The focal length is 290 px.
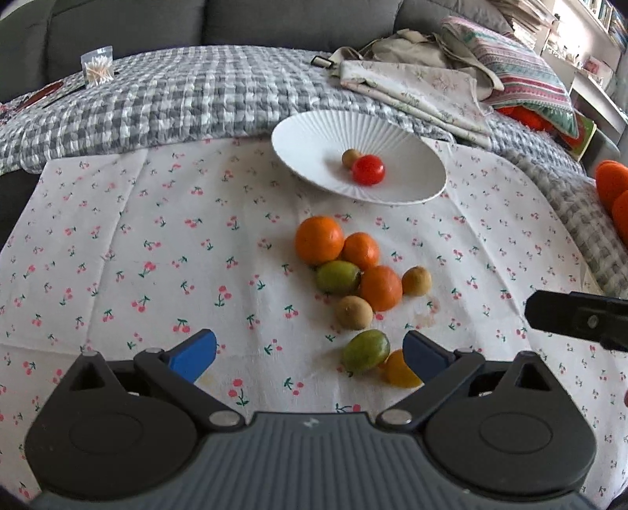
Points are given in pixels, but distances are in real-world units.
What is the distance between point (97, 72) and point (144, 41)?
33.4 centimetres

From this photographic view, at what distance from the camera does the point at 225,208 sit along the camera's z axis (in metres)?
0.289

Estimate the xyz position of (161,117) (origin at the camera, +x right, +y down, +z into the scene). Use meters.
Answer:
(-0.209, -0.205, 0.337)

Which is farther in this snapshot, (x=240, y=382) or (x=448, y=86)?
(x=448, y=86)

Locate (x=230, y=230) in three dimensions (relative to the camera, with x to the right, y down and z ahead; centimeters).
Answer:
(-7.6, -3.2, 27.1)

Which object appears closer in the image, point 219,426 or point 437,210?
point 219,426

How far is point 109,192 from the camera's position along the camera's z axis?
0.942ft

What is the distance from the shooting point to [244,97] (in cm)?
36.6

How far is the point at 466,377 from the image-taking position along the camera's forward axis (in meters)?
0.073

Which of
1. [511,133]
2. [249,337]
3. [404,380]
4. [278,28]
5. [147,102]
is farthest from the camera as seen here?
[278,28]

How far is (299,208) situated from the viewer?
0.297 metres

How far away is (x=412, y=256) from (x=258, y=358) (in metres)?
0.177

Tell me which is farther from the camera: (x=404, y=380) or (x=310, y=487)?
(x=404, y=380)

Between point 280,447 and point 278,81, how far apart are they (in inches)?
19.03

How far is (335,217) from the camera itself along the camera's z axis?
0.981 ft

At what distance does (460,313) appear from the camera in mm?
239

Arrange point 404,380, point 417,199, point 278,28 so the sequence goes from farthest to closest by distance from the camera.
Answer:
point 278,28, point 417,199, point 404,380

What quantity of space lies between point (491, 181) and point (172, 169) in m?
0.467

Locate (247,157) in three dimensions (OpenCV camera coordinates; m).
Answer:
(-0.079, -0.134, 0.346)

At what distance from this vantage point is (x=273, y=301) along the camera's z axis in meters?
0.227

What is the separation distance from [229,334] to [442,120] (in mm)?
485

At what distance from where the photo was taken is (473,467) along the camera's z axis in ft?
0.130

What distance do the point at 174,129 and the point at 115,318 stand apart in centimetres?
27.4
